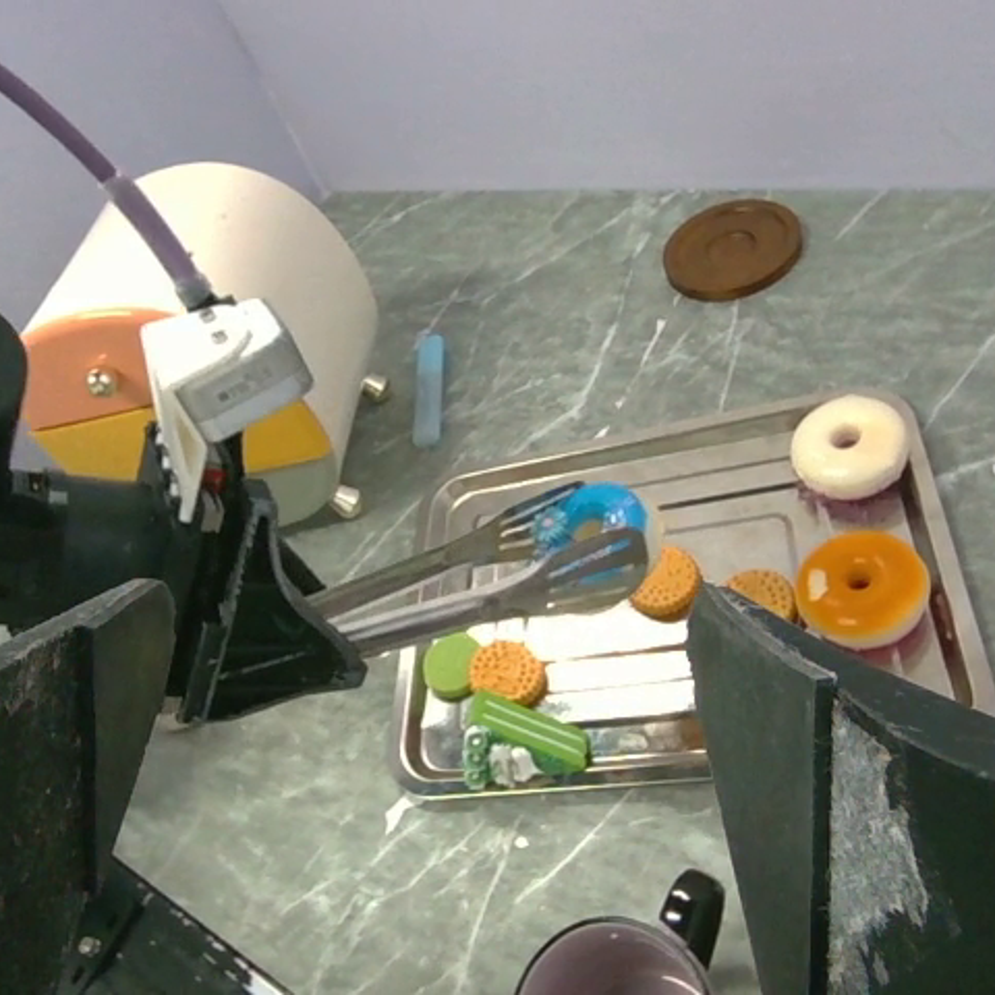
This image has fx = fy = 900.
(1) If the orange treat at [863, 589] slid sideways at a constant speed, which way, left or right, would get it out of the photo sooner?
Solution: right
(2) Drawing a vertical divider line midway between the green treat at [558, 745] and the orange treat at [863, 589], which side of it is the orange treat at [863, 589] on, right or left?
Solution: right
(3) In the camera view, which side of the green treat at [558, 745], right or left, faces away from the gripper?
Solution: right
